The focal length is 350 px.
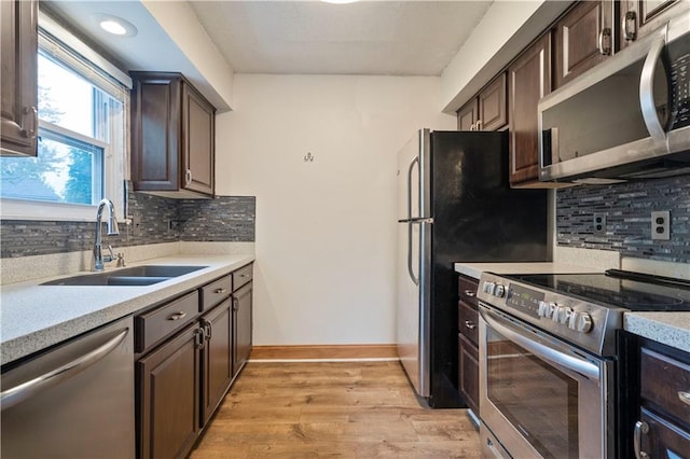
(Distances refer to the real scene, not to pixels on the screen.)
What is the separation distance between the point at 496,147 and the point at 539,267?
747mm

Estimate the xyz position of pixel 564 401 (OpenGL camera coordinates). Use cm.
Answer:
(71, -55, -111)

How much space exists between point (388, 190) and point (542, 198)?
4.11ft

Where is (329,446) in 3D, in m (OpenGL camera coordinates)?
(-0.08, -1.12, -1.78)

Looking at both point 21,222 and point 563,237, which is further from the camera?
point 563,237

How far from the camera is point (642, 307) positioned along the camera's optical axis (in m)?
0.94

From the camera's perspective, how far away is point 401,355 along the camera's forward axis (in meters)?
2.70

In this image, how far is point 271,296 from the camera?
2.99m

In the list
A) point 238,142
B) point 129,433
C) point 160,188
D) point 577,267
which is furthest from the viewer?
point 238,142

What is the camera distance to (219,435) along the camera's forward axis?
1860 mm

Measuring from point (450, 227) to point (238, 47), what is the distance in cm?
200

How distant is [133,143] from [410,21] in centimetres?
198

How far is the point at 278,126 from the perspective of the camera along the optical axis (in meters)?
3.01

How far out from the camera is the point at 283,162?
3.01m

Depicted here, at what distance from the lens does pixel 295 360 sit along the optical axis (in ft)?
9.62

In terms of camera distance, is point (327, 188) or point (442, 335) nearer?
point (442, 335)

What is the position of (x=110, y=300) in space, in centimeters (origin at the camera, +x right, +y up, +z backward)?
(-72, -22, -106)

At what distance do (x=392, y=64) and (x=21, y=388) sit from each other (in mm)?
2886

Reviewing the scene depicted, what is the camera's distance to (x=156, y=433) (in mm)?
1278

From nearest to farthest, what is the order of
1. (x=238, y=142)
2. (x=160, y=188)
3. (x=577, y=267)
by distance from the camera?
(x=577, y=267) → (x=160, y=188) → (x=238, y=142)

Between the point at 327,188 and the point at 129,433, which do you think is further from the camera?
the point at 327,188

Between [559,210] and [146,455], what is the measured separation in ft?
7.55

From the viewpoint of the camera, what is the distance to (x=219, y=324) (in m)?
2.01
